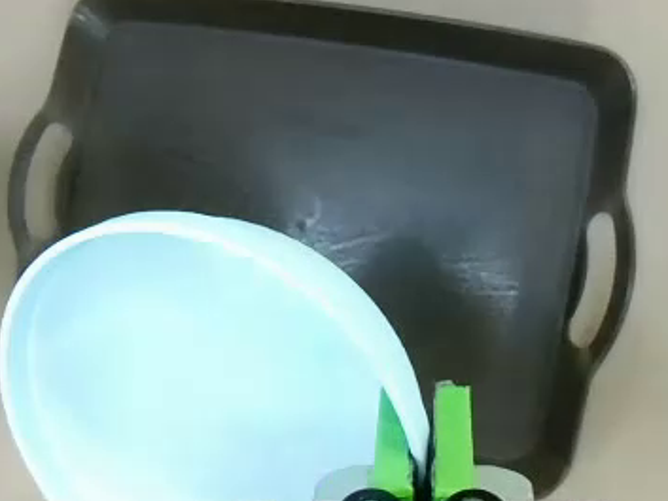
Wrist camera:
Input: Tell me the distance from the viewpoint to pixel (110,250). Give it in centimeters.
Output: 14.9 centimeters
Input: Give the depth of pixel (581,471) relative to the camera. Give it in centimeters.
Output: 41.4 centimeters
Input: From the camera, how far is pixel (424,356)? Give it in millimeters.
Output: 429 millimeters
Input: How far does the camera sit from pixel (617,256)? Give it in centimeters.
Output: 38.2 centimeters
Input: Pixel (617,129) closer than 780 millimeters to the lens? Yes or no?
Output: Yes
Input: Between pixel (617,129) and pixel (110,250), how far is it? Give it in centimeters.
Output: 33.7 centimeters
